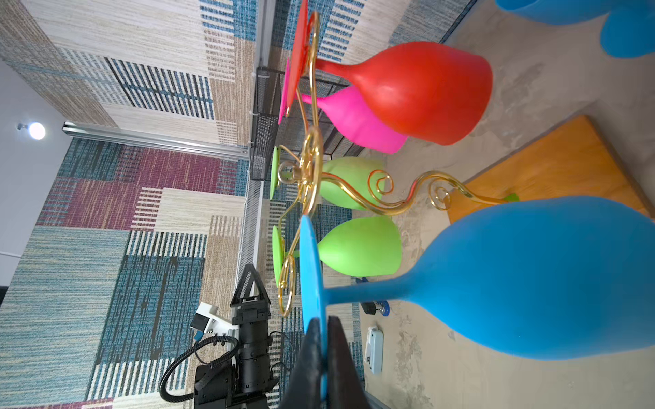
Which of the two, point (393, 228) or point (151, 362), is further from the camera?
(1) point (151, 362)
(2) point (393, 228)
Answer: (1)
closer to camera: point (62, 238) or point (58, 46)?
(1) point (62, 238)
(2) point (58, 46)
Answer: (2)
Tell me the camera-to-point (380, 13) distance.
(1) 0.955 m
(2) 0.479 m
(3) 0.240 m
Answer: (2)
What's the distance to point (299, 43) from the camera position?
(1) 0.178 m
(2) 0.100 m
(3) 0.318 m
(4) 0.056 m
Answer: (1)
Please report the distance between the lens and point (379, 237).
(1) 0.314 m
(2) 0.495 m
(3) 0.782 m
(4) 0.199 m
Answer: (1)
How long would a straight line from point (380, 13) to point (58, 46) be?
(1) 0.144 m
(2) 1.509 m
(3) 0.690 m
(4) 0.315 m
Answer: (3)
